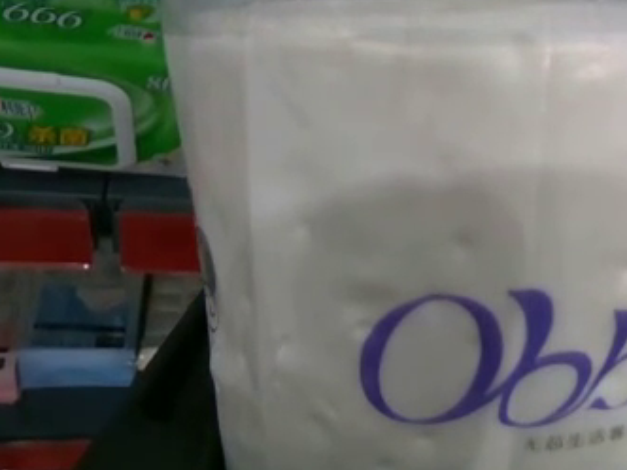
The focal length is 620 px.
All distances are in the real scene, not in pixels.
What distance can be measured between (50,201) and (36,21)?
10.5 cm

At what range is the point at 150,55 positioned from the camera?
1.064 feet

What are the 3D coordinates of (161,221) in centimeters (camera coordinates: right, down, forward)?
(-9.0, -0.7, 38.9)

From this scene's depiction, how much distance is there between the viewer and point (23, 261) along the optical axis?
1.292 ft

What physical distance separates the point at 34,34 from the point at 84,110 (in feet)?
0.133

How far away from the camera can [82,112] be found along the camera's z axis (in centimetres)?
34.2

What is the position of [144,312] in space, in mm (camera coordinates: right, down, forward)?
(-196, 92, 758)

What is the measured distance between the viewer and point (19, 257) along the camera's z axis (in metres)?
0.393

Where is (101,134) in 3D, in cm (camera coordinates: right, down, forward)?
(-11.4, -5.3, 35.6)

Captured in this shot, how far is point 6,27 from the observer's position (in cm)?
31.9

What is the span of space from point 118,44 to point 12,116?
0.225ft

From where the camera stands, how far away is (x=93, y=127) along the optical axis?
1.155 feet

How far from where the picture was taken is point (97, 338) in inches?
28.63

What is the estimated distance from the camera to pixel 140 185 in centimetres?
39.5

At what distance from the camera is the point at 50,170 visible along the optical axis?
0.381 meters
